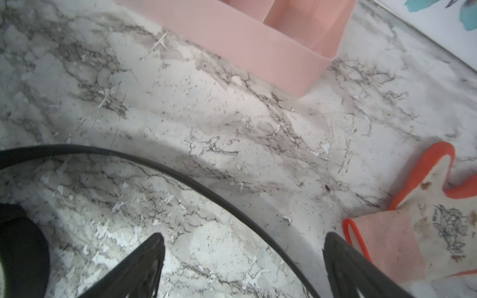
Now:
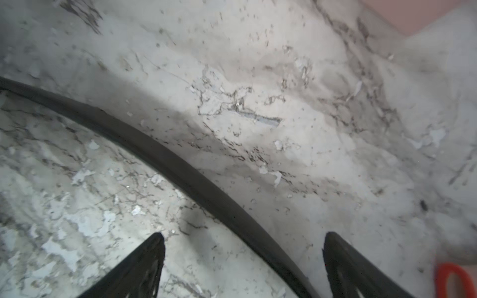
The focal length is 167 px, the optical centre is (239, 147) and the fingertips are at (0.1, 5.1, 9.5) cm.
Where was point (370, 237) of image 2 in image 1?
[301, 212]
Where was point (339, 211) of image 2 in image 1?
[280, 200]
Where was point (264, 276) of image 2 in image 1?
[241, 250]
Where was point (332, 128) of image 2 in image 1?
[268, 152]
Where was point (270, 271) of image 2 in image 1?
[246, 246]
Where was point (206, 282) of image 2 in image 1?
[205, 262]
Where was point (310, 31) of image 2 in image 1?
[247, 102]
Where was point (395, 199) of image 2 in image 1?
[310, 187]
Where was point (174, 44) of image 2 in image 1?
[171, 119]
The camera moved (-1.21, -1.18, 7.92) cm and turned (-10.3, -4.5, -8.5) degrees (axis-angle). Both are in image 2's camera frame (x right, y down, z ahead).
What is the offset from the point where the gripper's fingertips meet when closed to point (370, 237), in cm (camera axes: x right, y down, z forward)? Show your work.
In image 1: (301, 212)
Lens distortion: small
With the camera's turn undone = (301, 212) rotated by (10.3, 4.5, 8.5) degrees = (304, 190)
Parallax in x = 304 - 370 = -66 px
Pixels from centre = 304 - 239 = 65 px
Depth = (focal length * move right - pixels from centre * move ahead) / parallax = (167 * (-1.21) - 65 * 7.92) / (-66) = (-202.07 - 514.8) / (-66) = -716.87 / (-66) = 10.9 cm
Right of the camera ~ 8.5 cm
Down from the camera ~ 5.5 cm
Offset = (right, down, depth) - fingertips = (8.5, 5.5, 10.9) - (0.1, 5.1, 9.5) = (8.4, 0.4, 1.4) cm
Would the fingertips close on that exact spot? no
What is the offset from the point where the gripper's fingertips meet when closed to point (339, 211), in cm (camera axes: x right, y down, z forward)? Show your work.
In image 1: (280, 200)
Lens distortion: small
With the camera's turn undone = (280, 200) rotated by (10.3, 4.5, 8.5) degrees = (286, 175)
Parallax in x = 286 - 339 = -53 px
Pixels from centre = 286 - 239 = 47 px
Depth = (focal length * move right - pixels from centre * move ahead) / parallax = (167 * (-1.21) - 47 * 7.92) / (-53) = (-202.07 - 372.24) / (-53) = -574.31 / (-53) = 10.8 cm
Right of the camera ~ 6.5 cm
Down from the camera ~ 3.9 cm
Offset = (right, down, depth) - fingertips = (6.5, 3.9, 10.8) - (0.1, 5.1, 9.5) = (6.4, -1.2, 1.3) cm
Would the fingertips close on that exact spot? no
